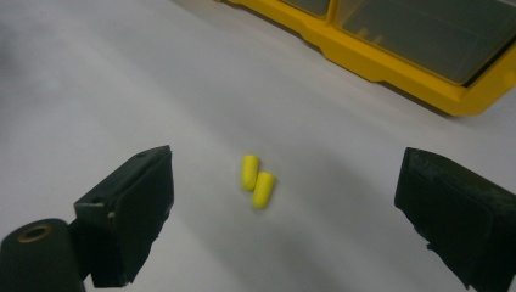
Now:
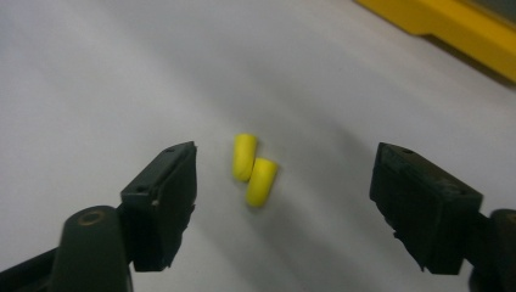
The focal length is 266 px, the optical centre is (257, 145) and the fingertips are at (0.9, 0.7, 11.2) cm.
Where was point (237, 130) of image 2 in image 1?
[243, 154]
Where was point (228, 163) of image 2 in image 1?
[237, 178]
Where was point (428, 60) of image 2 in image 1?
[385, 99]
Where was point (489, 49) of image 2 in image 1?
[425, 91]
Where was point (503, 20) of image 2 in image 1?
[430, 72]
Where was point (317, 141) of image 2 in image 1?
[305, 160]
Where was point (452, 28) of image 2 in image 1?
[396, 77]
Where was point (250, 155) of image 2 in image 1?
[253, 171]
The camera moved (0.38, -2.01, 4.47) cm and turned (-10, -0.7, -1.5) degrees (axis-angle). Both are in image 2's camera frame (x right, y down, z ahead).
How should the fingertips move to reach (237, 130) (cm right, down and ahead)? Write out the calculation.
Match in image 1: (243, 154)
Lens distortion: small
Corrected for the turn = (243, 154) rotated by (10, 0.7, 1.5) degrees = (247, 107)
Shift in y = 107 - 130 = -23 px
Pixels from centre = 107 - 145 = -38 px
Depth = (focal length × move down - pixels from centre × move ahead) / shift = (266 × (-2.01) - (-38) × 4.47) / (-23) = (-534.66 - (-169.86)) / (-23) = -364.8 / (-23) = 15.9 cm
Right of the camera = (x - centre x) × depth / focal length = (237 - 257) × 15.9 / 266 = -1.2 cm
Down from the camera = (y - centre y) × depth / focal length = (130 - 145) × 15.9 / 266 = -0.9 cm
Offset = (right, down, depth) - fingertips = (-1.2, -0.9, 15.9) - (0.9, 0.7, 11.2) = (-2.1, -1.6, 4.7) cm
Between the fingers? no
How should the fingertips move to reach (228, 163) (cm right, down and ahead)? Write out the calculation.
Match in image 1: (237, 178)
Lens distortion: small
Corrected for the turn = (237, 178) rotated by (10, 0.7, 1.5) degrees = (240, 131)
Shift in y = 131 - 163 = -32 px
Pixels from centre = 131 - 145 = -14 px
Depth = (focal length × move down - pixels from centre × move ahead) / shift = (266 × (-2.01) - (-14) × 4.47) / (-32) = (-534.66 - (-62.58)) / (-32) = -472.08 / (-32) = 14.8 cm
Right of the camera = (x - centre x) × depth / focal length = (228 - 257) × 14.8 / 266 = -1.6 cm
Down from the camera = (y - centre y) × depth / focal length = (163 - 145) × 14.8 / 266 = 1.0 cm
Offset = (right, down, depth) - fingertips = (-1.6, 1.0, 14.8) - (0.9, 0.7, 11.2) = (-2.5, 0.3, 3.6) cm
Between the fingers? no
